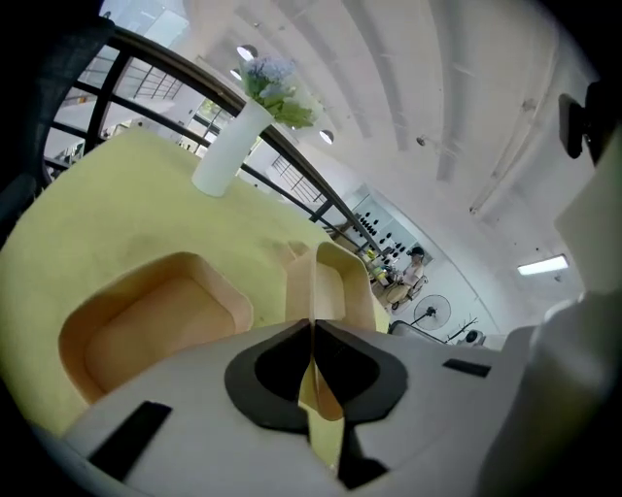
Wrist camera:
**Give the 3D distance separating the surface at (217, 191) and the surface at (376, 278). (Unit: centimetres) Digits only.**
221.1

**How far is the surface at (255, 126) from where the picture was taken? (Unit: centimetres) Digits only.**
26.1

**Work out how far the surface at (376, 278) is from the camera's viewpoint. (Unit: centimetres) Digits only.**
206.4

